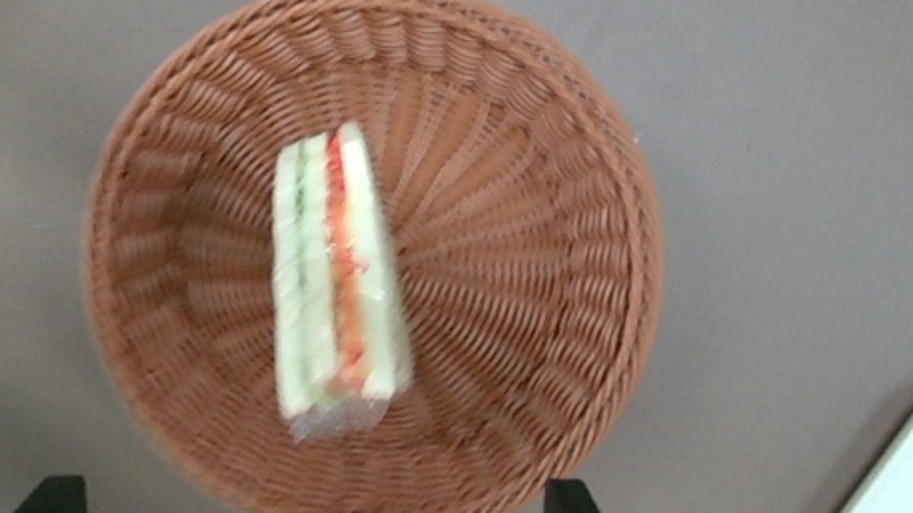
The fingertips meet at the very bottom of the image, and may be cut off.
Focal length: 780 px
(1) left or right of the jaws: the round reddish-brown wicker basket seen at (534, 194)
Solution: Right.
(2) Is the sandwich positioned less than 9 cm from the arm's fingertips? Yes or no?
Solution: No.
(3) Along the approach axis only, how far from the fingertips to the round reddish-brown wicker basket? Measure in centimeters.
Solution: ~26 cm.
